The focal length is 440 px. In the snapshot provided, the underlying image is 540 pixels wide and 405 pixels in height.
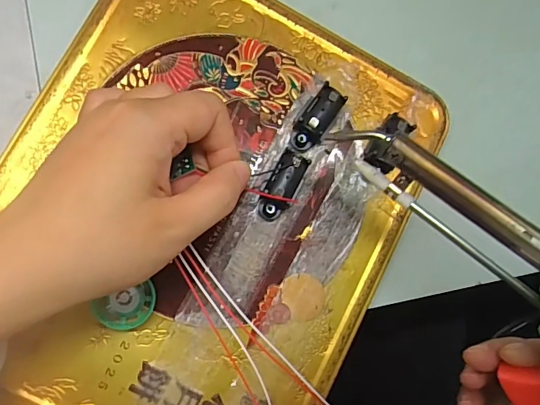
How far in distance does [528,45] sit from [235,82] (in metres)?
0.312

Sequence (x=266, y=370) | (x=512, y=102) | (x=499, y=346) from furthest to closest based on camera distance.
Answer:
(x=512, y=102), (x=266, y=370), (x=499, y=346)

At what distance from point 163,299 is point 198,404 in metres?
0.053

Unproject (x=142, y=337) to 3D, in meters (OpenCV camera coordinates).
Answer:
(-0.061, 0.065, 0.212)

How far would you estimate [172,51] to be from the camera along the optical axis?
23.2 centimetres

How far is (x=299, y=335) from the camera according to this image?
0.722 feet

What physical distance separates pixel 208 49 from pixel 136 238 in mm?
119

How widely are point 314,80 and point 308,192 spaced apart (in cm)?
6.1

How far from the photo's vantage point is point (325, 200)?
23.2 cm

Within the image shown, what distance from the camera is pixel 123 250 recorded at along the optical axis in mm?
160

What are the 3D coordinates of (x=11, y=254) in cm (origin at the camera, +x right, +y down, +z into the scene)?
(-8.9, 1.8, 15.5)

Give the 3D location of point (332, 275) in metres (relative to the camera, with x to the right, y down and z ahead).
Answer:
(0.032, 0.038, 0.226)

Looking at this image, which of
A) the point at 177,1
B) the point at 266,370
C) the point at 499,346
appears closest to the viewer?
the point at 499,346

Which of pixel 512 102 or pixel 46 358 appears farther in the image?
pixel 512 102

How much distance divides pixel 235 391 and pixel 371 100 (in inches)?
6.58

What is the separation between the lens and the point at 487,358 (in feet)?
0.632

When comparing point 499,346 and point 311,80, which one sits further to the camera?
point 311,80

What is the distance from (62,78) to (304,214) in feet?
0.449

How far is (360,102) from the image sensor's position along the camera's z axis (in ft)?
0.798

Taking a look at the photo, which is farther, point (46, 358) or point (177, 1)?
point (177, 1)

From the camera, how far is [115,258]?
160 mm

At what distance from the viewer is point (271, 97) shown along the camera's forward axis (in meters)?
0.236

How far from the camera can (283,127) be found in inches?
9.18
